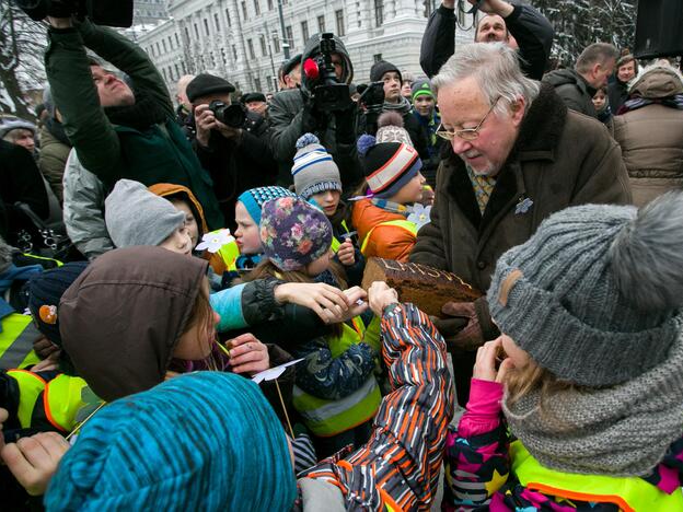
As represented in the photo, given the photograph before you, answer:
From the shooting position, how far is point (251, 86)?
45.7m

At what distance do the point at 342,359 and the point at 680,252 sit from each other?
3.79 feet

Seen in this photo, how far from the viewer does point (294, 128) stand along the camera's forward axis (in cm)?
297

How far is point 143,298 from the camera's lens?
39.2 inches

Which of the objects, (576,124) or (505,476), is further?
(576,124)

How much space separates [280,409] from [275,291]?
0.45m

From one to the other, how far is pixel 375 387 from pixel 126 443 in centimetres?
132

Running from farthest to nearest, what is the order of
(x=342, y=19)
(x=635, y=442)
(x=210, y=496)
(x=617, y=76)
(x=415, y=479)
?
(x=342, y=19) → (x=617, y=76) → (x=415, y=479) → (x=635, y=442) → (x=210, y=496)

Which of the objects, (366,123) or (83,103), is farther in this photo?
(366,123)

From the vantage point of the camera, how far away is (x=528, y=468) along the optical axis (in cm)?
103

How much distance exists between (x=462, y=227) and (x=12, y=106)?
40.5ft

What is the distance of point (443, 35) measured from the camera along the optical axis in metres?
2.56

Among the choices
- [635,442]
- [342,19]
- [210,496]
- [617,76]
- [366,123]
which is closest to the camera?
[210,496]

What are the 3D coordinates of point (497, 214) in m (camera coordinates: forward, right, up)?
(1.73, 0.65, 0.17)

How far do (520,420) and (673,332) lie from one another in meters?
0.38

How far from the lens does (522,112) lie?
1.68 meters

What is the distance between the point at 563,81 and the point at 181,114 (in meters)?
5.00

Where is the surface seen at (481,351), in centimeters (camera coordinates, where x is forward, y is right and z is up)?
(123, 42, -29)

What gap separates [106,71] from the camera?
7.98 feet

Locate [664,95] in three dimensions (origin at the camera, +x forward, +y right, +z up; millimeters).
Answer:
(3583, 2790, 1384)

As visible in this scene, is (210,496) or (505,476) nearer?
(210,496)

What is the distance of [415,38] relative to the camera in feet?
86.7

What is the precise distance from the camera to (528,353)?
3.31 feet
